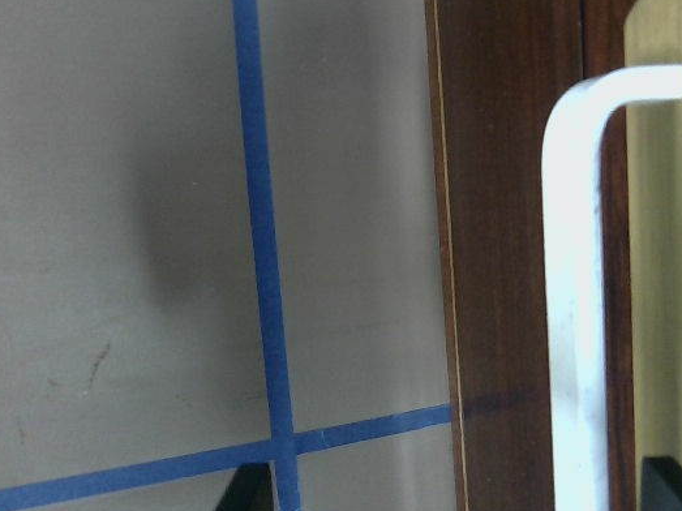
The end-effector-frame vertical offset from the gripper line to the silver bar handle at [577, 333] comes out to 4.3 centimeters up.
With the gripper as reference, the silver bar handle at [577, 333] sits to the right.
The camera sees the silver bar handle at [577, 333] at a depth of 13.6 centimeters.
